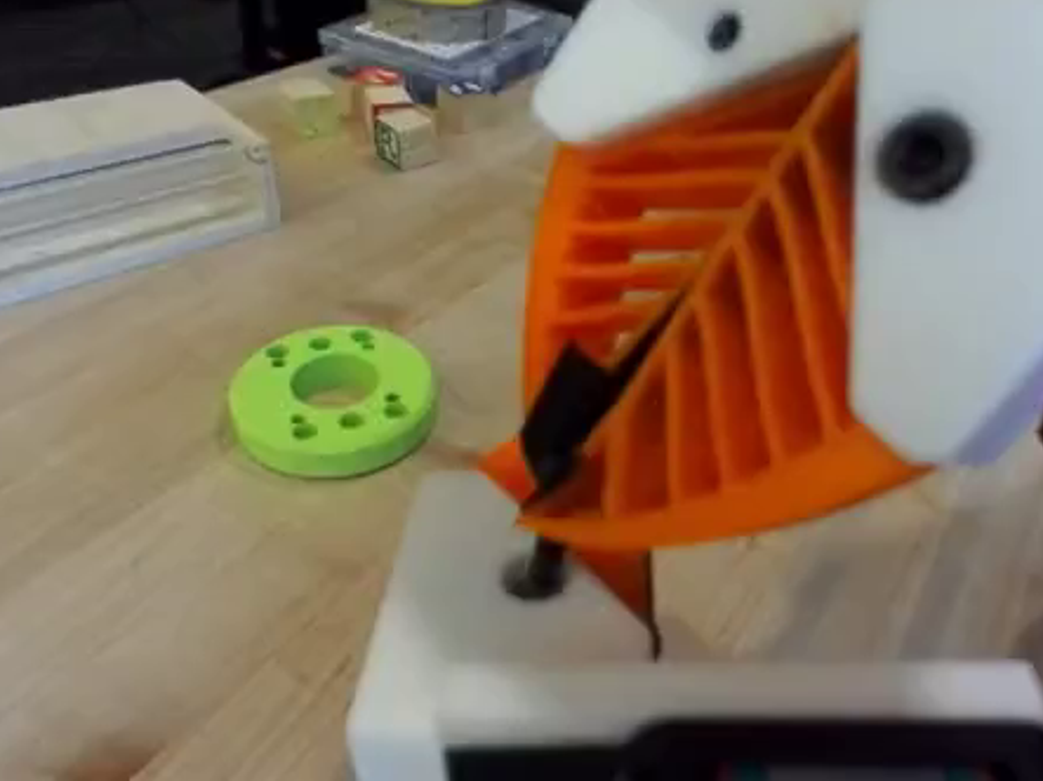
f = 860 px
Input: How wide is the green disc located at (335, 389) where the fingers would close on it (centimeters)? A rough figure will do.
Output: The width of the green disc located at (335, 389) is 9 cm.
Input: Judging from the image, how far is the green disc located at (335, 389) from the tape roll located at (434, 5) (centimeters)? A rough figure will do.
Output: The straight-line distance between the green disc located at (335, 389) and the tape roll located at (434, 5) is 40 cm.
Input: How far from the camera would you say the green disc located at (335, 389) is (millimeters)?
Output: The camera is separated from the green disc located at (335, 389) by 405 mm.
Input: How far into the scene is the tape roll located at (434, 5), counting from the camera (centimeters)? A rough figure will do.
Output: In camera coordinates, the tape roll located at (434, 5) has a depth of 68 cm.
